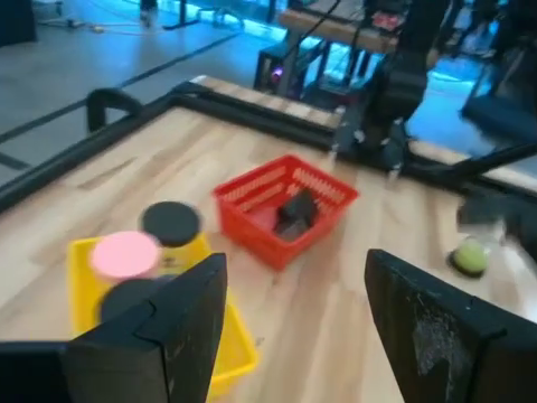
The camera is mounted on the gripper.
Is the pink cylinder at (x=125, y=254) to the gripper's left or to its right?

I'm going with left.

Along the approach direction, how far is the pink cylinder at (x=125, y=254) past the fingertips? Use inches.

Approx. 4.8 inches.

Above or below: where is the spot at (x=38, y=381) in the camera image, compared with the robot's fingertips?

In the camera image, the spot at (x=38, y=381) is below the robot's fingertips.

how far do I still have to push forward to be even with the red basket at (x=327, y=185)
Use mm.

Around 356 millimetres forward.

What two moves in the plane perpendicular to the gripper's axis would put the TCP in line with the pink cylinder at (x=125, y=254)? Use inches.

The gripper should go 4.2 inches left and 2.3 inches down.

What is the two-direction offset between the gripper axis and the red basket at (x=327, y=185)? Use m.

To line the gripper up with the red basket at (x=327, y=185) in its own frame, it should move 0.066 metres right and 0.081 metres down.

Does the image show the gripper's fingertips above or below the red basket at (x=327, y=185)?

In the image, the gripper's fingertips are below the red basket at (x=327, y=185).

